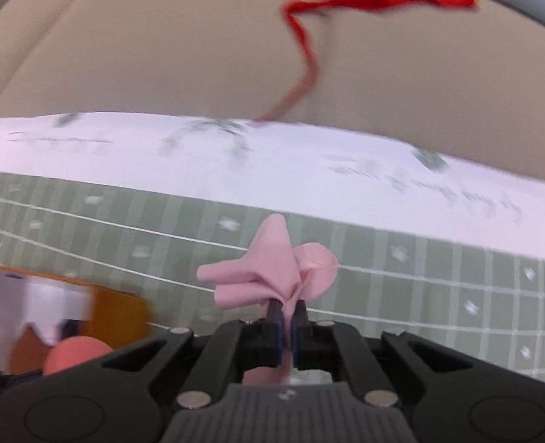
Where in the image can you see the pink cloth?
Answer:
272,269
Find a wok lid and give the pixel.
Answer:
not visible
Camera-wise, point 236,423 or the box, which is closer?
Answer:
point 236,423
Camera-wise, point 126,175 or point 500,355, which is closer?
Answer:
point 500,355
